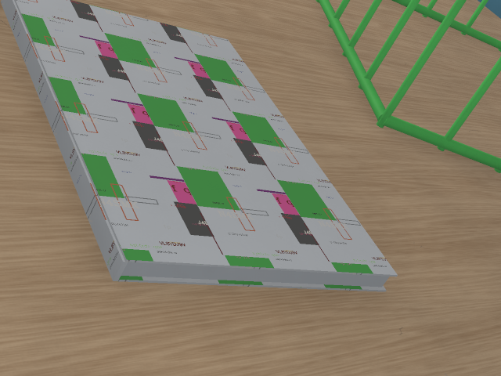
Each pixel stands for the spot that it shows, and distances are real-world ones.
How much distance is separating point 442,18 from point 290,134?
1.471 feet

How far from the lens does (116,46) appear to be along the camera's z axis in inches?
16.55

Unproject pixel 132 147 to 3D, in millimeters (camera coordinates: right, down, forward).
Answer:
(-50, -17, 351)

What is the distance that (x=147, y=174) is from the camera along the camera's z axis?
33.9cm

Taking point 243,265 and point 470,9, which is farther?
point 470,9

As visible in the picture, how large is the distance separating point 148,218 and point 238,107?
0.430 ft

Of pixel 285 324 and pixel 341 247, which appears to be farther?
pixel 341 247

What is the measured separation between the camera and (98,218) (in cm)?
30.8

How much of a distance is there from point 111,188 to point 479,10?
60.6cm

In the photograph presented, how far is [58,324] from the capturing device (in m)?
0.27

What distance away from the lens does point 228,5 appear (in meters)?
0.58

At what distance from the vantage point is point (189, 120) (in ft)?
1.29

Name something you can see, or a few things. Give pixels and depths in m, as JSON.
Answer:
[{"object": "book", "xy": [185, 157], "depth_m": 0.365}]

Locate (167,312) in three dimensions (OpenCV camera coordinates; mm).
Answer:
(-29, 44, 294)

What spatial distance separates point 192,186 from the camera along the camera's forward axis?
1.143 ft

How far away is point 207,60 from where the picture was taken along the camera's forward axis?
460mm

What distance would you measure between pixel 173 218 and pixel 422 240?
0.534 ft

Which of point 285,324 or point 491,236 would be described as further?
point 491,236
